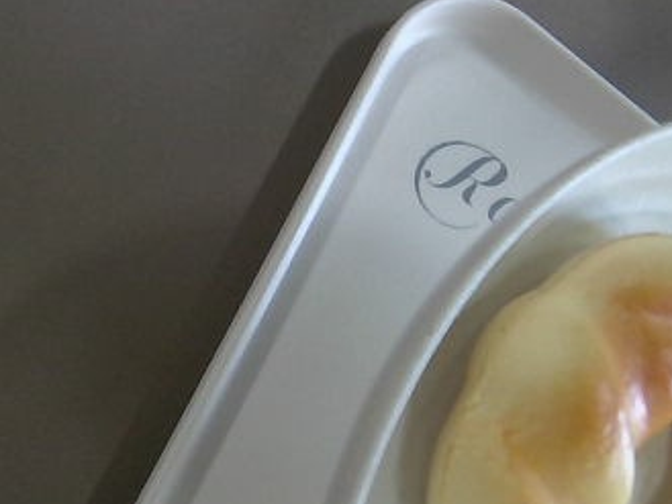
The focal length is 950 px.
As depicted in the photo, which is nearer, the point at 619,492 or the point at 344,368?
the point at 619,492

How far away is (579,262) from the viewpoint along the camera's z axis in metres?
0.194

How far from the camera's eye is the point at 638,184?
20.6 centimetres

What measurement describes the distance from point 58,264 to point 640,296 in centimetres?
12.4

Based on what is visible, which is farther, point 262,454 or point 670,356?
point 262,454

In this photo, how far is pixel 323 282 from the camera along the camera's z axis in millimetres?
246

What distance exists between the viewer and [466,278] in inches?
7.43

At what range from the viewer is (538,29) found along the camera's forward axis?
27.8cm

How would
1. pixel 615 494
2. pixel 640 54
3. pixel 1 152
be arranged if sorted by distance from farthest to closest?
pixel 640 54, pixel 1 152, pixel 615 494

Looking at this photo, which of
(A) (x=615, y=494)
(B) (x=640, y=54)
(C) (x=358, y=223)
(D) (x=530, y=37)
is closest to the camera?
(A) (x=615, y=494)

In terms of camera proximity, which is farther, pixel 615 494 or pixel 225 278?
pixel 225 278

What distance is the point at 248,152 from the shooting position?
0.241 m

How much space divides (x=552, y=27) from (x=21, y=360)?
18.6cm

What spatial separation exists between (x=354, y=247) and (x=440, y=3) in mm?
71

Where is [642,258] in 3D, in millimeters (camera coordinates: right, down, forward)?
(58, 1, 190)

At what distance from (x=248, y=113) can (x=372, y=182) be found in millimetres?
39

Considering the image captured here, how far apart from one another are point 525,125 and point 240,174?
93 millimetres

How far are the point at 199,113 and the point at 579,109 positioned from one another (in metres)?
0.120

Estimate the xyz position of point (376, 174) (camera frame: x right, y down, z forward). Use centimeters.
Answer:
(1.1, -2.1, 25.8)

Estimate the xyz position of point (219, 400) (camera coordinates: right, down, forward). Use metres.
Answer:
(-0.028, 0.035, 0.225)

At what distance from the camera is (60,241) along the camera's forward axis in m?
0.215

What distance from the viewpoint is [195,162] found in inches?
9.21

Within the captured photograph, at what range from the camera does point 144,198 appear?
22.6 cm
